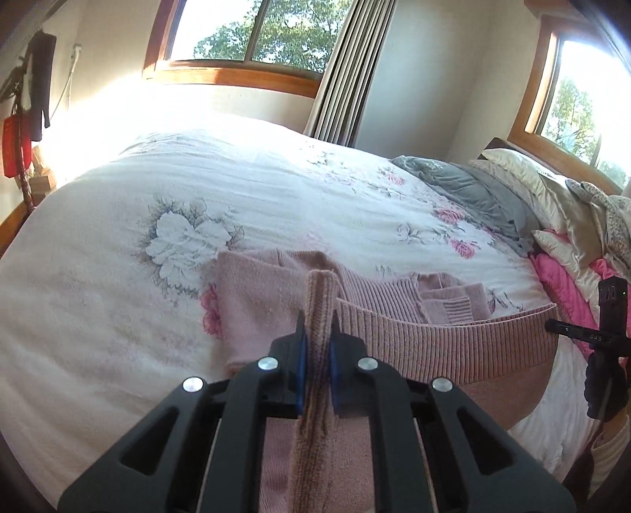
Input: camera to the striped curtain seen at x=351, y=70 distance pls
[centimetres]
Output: Approximately 125.8cm.
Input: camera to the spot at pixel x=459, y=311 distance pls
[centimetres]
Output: Approximately 40.1cm.
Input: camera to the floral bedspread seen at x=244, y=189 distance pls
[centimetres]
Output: Approximately 47.1cm.
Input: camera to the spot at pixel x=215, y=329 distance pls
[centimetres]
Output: Approximately 24.5cm.
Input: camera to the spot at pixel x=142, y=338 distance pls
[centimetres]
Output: Approximately 19.5cm.
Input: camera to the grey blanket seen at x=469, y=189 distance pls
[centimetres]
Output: Approximately 94.2cm.
